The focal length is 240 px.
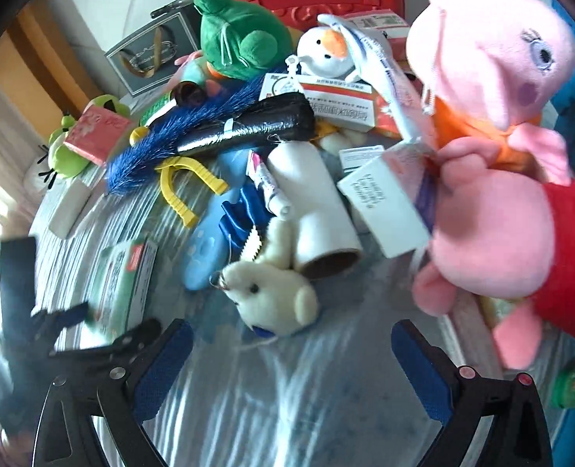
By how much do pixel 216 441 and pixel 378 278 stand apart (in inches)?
7.18

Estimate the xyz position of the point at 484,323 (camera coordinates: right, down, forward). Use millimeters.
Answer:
(136, 59, 115)

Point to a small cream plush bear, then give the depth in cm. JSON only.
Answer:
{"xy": [274, 296], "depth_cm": 13.4}

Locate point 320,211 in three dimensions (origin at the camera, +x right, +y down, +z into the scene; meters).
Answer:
(0.020, -0.014, 0.148)

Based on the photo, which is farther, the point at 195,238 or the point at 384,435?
the point at 195,238

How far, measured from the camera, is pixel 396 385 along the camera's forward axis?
130 mm

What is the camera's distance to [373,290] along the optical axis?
0.164m

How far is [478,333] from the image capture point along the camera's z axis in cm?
11.5

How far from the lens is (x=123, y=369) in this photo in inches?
2.41

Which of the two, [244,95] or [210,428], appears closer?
[210,428]

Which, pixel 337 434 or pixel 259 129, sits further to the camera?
pixel 259 129

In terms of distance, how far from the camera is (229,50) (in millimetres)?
194

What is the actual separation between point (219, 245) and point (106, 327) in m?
0.160

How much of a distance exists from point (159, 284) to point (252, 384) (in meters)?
0.125

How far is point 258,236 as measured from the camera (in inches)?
5.81

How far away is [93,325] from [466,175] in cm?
34.9

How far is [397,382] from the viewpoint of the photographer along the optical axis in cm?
13.1

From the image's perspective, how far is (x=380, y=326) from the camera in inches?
5.99
